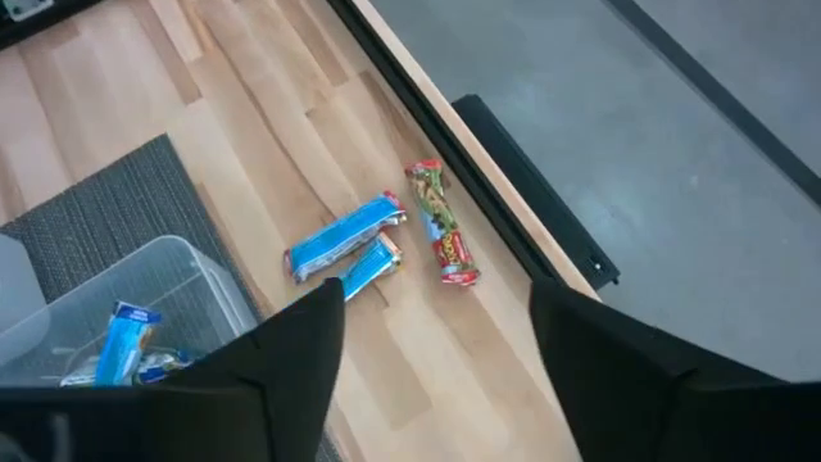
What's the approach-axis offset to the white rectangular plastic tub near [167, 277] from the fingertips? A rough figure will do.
Approx. 26 cm
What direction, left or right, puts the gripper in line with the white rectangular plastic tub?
Left
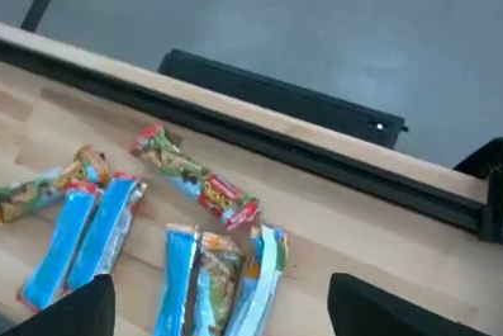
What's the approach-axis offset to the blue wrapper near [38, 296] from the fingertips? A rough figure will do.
Approx. 24 cm
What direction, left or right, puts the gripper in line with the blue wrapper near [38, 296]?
Left
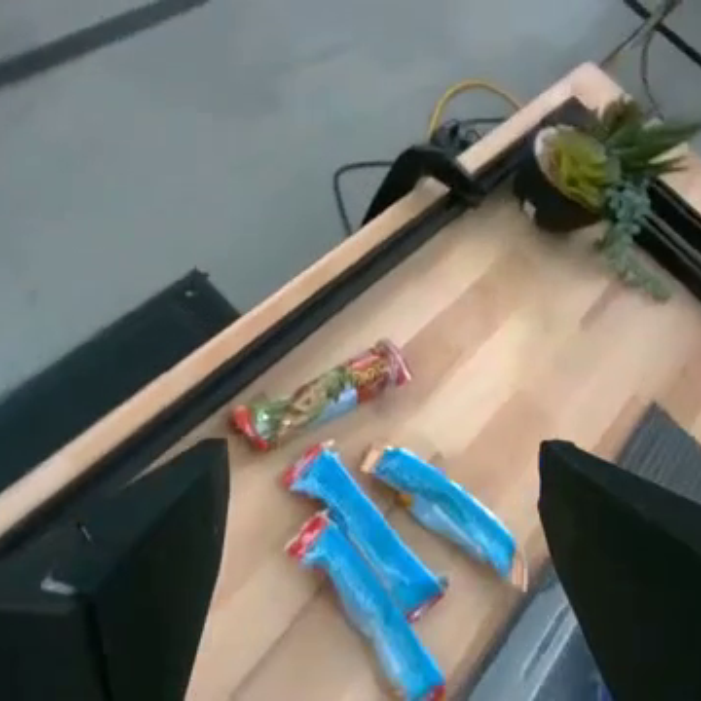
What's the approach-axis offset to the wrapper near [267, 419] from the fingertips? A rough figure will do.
Approx. 28 cm
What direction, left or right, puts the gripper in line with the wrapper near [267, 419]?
Left
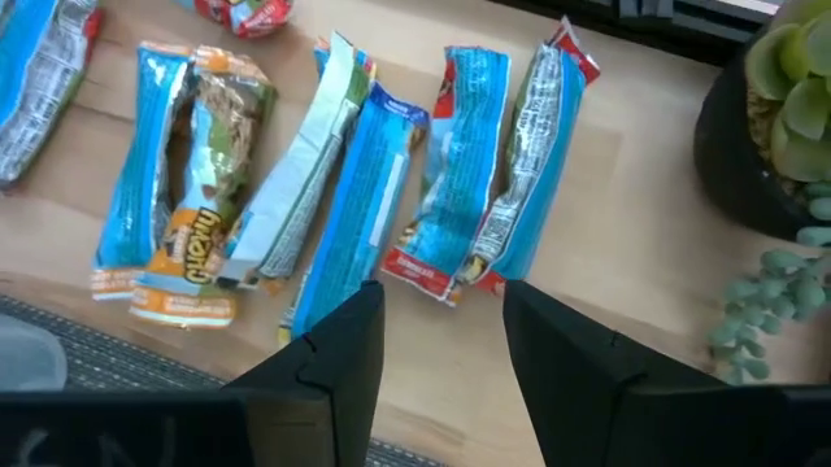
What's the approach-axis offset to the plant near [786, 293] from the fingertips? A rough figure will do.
Approx. 5 cm
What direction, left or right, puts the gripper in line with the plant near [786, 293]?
Right
